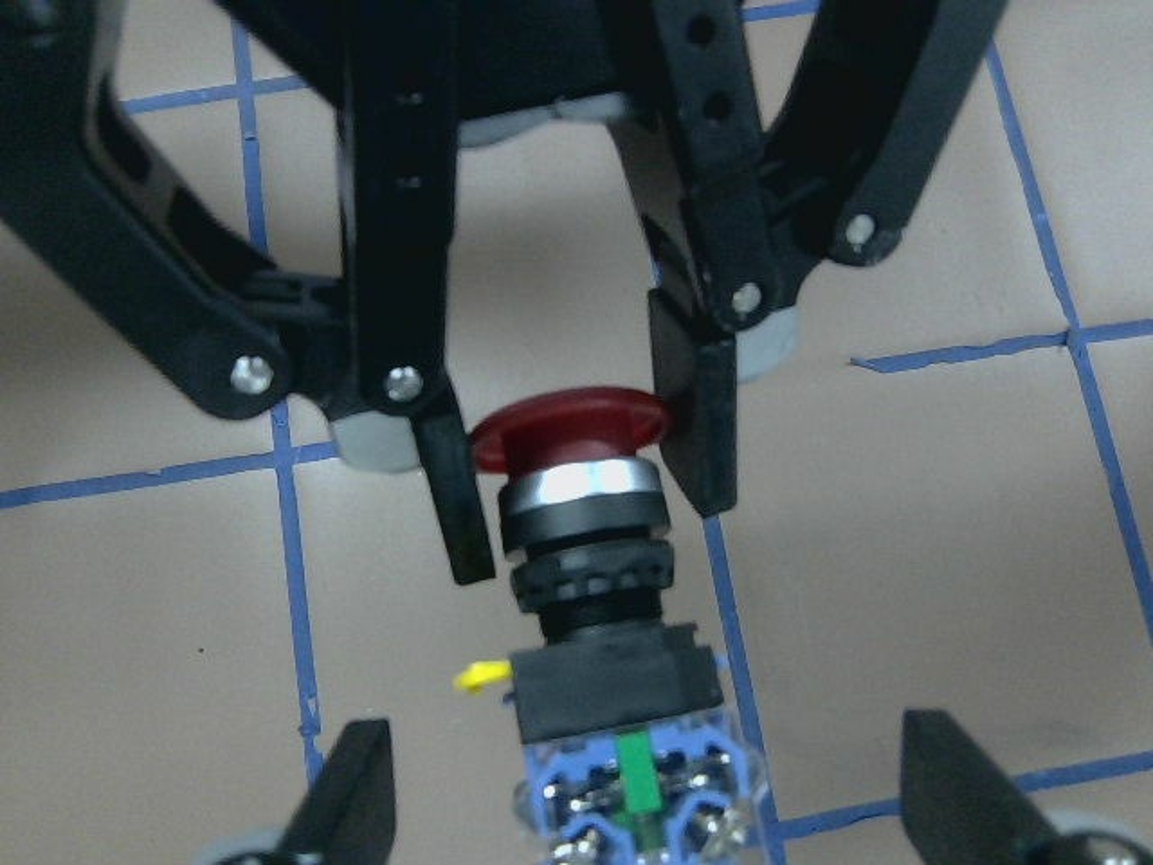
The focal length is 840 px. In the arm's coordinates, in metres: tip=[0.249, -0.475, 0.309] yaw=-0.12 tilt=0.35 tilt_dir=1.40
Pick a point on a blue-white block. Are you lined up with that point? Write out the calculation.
Blue-white block: pixel (635, 788)
Spot straight below the gripper: (641, 734)
Gap right in the picture ≈ -0.003 m
Gap up in the picture ≈ -0.004 m
Picture right, in the arm's axes = (cos(yaw), sin(yaw)) = (cos(-0.12), sin(-0.12)) = (0.993, -0.120)
Picture up, in the arm's axes = (-sin(yaw), cos(yaw)) = (0.120, 0.993)
Move = gap right × picture right + gap up × picture up = -0.003 × (0.993, -0.120) + (-0.004) × (0.120, 0.993) = (-0.003, -0.004) m
Target = tip + move = (0.249, -0.475) + (-0.003, -0.004) = (0.246, -0.479) m
Length of the move = √((-0.003)² + (-0.004)²) = 0.005 m
Lined up (within 0.02 m)? 0.005 < 0.02, so yes
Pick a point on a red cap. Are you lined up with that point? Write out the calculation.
Red cap: pixel (568, 424)
Spot straight below the gripper: (641, 734)
Gap right in the picture ≈ -0.012 m
Gap up in the picture ≈ 0.053 m
Picture right, in the arm's axes = (cos(yaw), sin(yaw)) = (cos(-0.12), sin(-0.12)) = (0.993, -0.120)
Picture up, in the arm's axes = (-sin(yaw), cos(yaw)) = (0.120, 0.993)
Move = gap right × picture right + gap up × picture up = -0.012 × (0.993, -0.120) + 0.053 × (0.120, 0.993) = (-0.006, 0.054) m
Target = tip + move = (0.249, -0.475) + (-0.006, 0.054) = (0.243, -0.421) m
Length of the move = √((-0.006)² + 0.054²) = 0.054 m
Lined up (within 0.02 m)? 0.054 ≥ 0.02, so no
